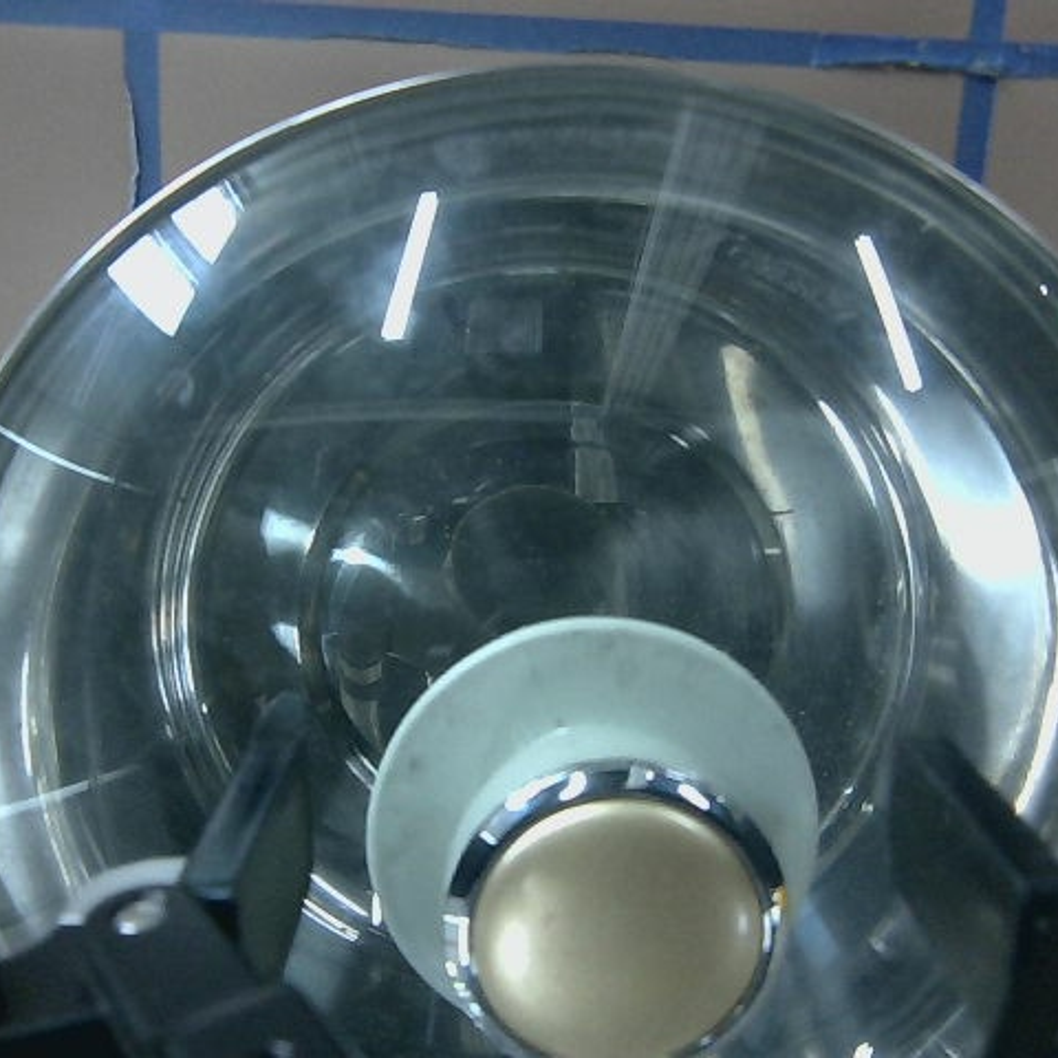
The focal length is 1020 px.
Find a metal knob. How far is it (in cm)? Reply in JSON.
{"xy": [620, 909], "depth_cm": 12.3}
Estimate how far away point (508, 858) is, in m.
0.123
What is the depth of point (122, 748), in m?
0.193
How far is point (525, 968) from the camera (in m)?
0.124
